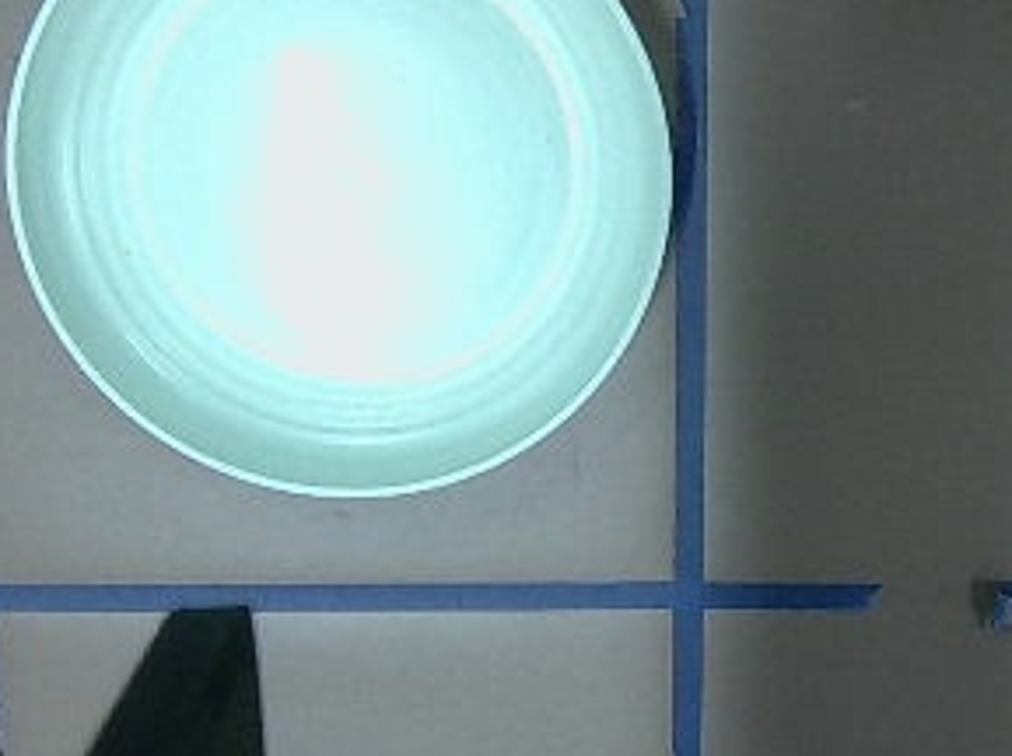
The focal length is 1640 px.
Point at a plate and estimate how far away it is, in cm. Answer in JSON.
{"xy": [341, 152], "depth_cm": 49.7}
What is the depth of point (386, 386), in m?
0.514
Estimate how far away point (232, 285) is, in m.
0.506
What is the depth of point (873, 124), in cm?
49.8
